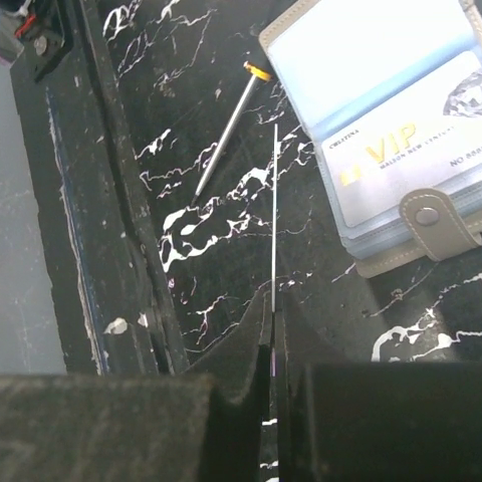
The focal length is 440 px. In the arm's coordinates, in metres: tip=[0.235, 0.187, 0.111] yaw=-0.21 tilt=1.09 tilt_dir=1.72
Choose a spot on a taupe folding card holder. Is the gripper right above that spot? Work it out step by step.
Taupe folding card holder: at (441, 166)
Where the gripper would land: (379, 296)
Error right in the image ≈ 0.040 m
Error up in the image ≈ 0.060 m
Image right, in the arm's axes = (cos(yaw), sin(yaw)) = (cos(-0.21), sin(-0.21)) = (0.978, -0.208)
Image up, in the arm's axes = (-sin(yaw), cos(yaw)) = (0.208, 0.978)
Move = error right * image right + error up * image up = 0.040 * (0.978, -0.208) + 0.060 * (0.208, 0.978) = (0.052, 0.050) m
Goal = tip + move = (0.235, 0.187) + (0.052, 0.050) = (0.287, 0.237) m
Length of the move = sqrt(0.052^2 + 0.050^2) = 0.072 m
Lined up (within 0.02 m)? 0.072 >= 0.02, so no
